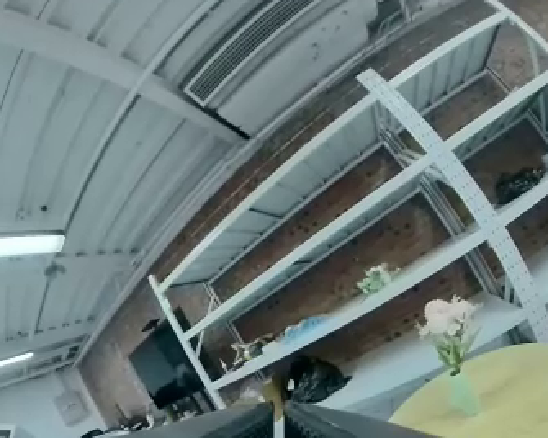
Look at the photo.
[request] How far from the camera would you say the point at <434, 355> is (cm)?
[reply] 98 centimetres.
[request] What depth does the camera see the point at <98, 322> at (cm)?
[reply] 322 centimetres.
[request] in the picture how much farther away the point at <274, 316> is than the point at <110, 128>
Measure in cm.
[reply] 60 centimetres.
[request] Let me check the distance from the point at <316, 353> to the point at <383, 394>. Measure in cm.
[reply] 90 centimetres.
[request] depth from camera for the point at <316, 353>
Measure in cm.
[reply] 180 centimetres.
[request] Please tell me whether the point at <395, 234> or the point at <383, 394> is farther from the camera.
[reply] The point at <395, 234>.
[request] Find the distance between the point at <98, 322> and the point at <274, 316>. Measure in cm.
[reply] 313 centimetres.
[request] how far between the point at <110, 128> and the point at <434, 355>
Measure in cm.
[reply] 225 centimetres.
